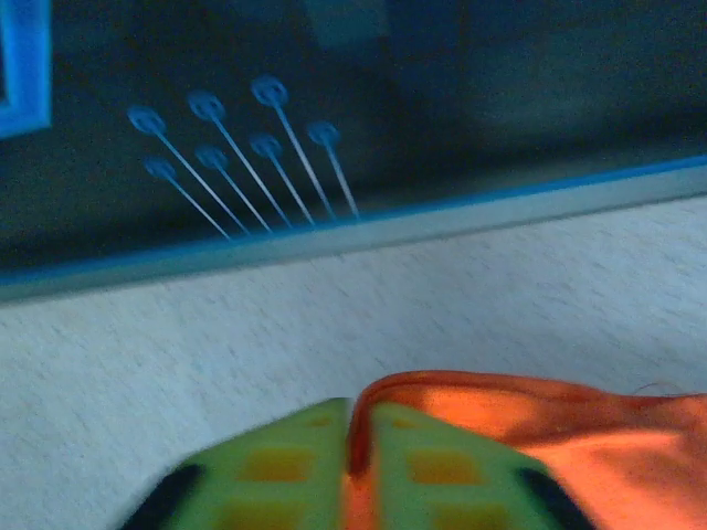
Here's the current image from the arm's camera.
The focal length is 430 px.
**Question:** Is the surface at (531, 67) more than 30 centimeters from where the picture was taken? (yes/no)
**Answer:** No.

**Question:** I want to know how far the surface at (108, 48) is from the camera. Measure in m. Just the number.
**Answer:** 0.197

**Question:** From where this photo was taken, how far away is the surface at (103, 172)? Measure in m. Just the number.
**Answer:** 0.276

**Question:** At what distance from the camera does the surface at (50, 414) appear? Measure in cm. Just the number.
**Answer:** 32.3

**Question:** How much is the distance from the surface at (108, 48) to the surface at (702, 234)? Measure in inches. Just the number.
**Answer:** 13.8

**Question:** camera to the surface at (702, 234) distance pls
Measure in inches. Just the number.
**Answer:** 10.6

